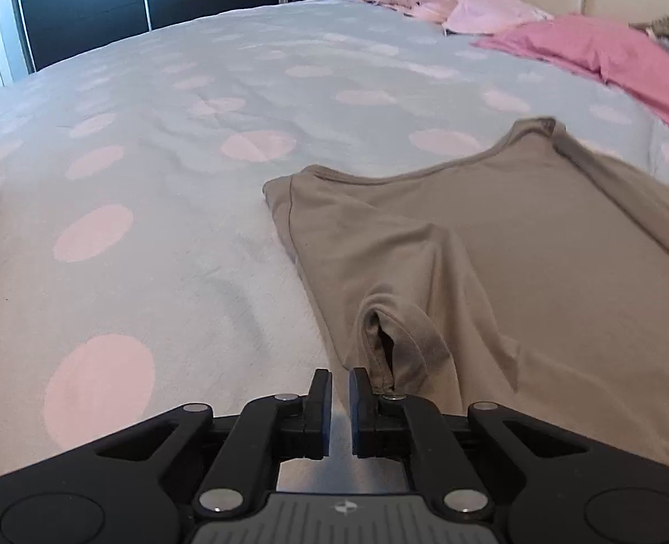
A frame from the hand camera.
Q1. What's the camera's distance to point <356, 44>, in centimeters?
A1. 68.5 cm

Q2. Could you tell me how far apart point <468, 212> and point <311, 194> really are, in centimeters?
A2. 11.4 cm

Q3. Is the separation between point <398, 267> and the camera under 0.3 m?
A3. yes

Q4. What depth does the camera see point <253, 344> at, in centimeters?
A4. 20.6 cm

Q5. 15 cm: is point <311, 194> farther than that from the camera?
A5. yes

